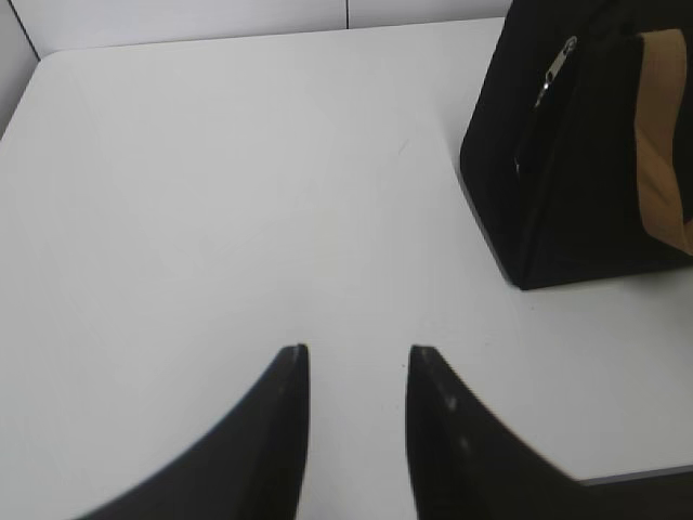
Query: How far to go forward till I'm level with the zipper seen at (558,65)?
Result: 0.245 m ahead.
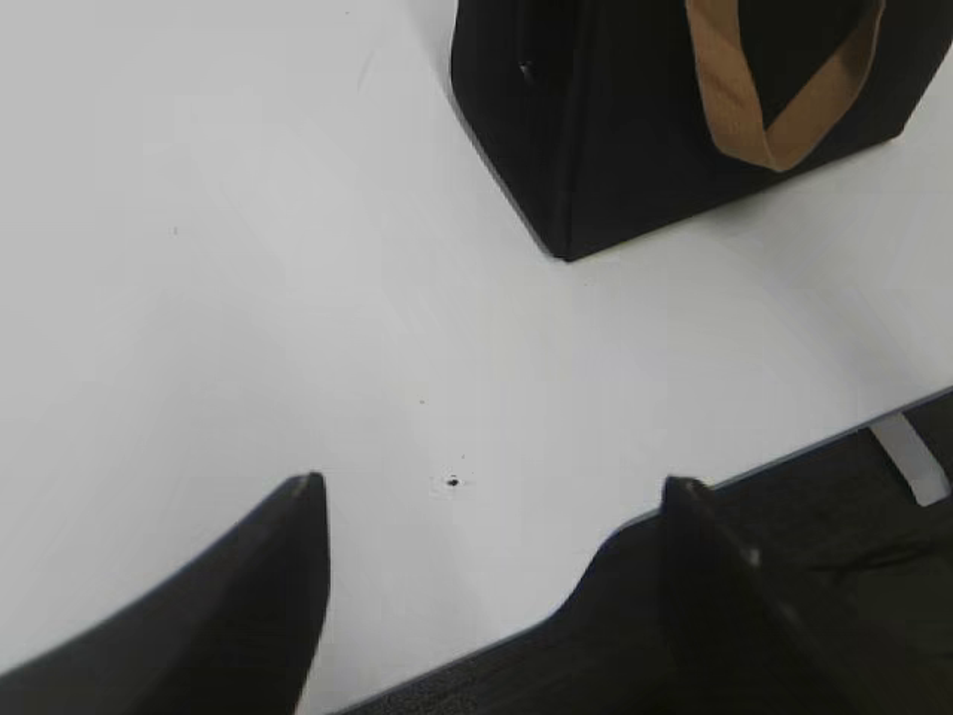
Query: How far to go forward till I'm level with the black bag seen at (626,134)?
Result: 0.273 m ahead.
